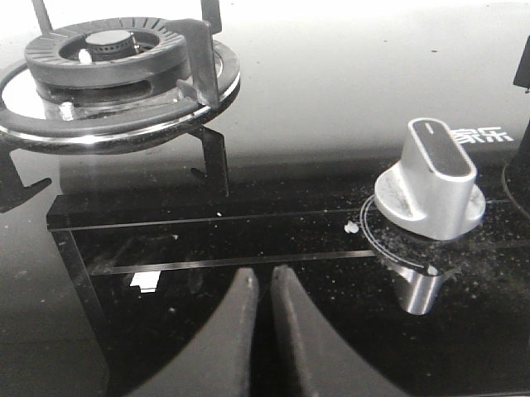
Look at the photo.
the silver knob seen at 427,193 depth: 14.8 centimeters
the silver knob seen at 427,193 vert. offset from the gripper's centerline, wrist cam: up by 1.6 centimeters
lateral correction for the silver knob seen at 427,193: right by 5.9 centimeters
